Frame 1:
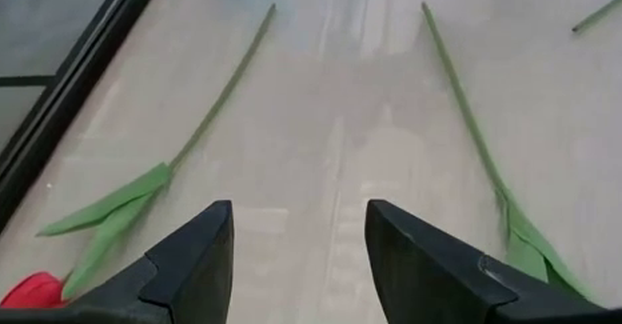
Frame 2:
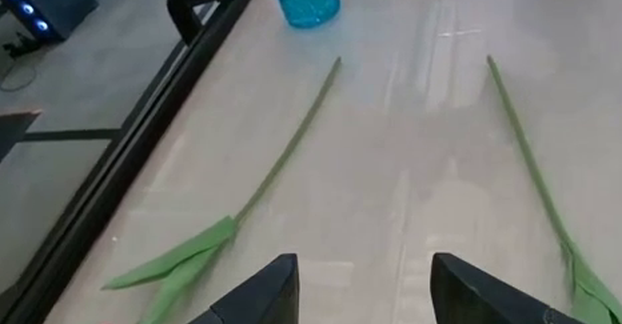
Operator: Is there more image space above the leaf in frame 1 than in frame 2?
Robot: no
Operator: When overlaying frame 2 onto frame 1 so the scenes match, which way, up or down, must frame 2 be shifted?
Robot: up
